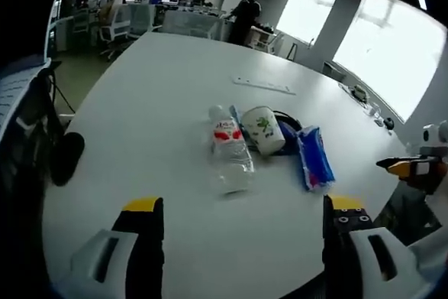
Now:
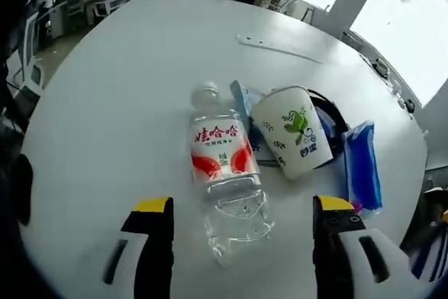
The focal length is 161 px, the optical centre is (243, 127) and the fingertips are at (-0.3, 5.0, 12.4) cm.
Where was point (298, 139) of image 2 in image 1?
[263, 130]
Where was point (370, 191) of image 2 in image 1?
[321, 169]
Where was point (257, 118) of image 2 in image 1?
[244, 123]
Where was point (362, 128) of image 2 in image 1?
[309, 130]
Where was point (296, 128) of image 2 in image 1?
[263, 124]
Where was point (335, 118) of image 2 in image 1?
[295, 127]
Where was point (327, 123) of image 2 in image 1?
[287, 129]
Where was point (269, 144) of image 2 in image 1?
[250, 135]
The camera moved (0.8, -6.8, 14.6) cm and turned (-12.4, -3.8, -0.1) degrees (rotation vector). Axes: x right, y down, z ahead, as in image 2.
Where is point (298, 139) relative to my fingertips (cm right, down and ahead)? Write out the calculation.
Same point in image 1: (263, 130)
Lens distortion: small
With the camera's turn undone = (263, 130) rotated by (12.4, 3.8, 0.1) degrees = (275, 95)
Parallax in y = 95 − 139 = -44 px
Pixels from centre = 95 − 127 = -32 px
Depth = (focal length × move down − pixels from centre × move ahead) / parallax = (161 × (-6.8) − (-32) × 14.6) / (-44) = (-1094.8 − (-467.2)) / (-44) = -627.6 / (-44) = 14.3 cm
Right of the camera ≈ 5.0 cm
Down from the camera ≈ 1.1 cm
Offset = (right, down, depth) − fingertips = (5.0, 1.1, 14.3) − (-0.3, 5.0, 12.4) = (5.3, -3.9, 1.9) cm
If I closed now, would that point be between the fingertips? no
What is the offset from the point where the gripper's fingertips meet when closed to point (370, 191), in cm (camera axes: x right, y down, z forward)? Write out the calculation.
Same point in image 1: (321, 169)
Lens distortion: too large to triangulate
Depth by eye ≈ 16.0 cm
Right of the camera ≈ 17.8 cm
Down from the camera ≈ 9.0 cm
Offset = (right, down, depth) − fingertips = (17.8, 9.0, 16.0) − (-0.3, 5.0, 12.4) = (18.1, 4.0, 3.6) cm
If I closed now, would that point be between the fingertips? no
